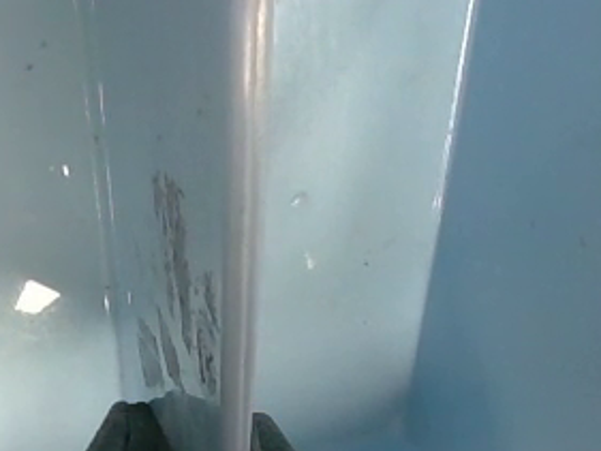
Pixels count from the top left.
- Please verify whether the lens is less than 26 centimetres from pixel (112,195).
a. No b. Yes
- b.
